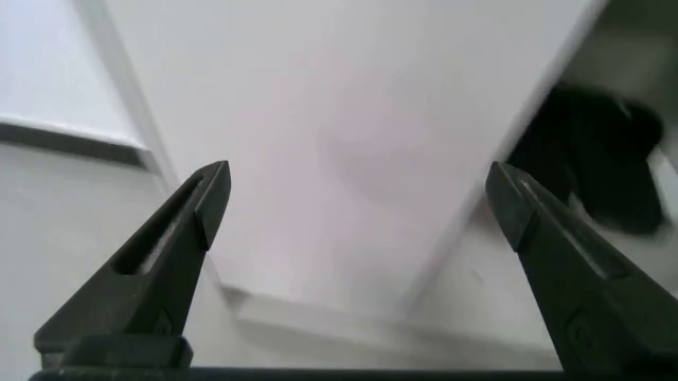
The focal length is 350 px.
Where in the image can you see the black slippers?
(599, 159)

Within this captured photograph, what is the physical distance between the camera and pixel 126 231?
0.61m

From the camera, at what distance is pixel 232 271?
0.49 meters
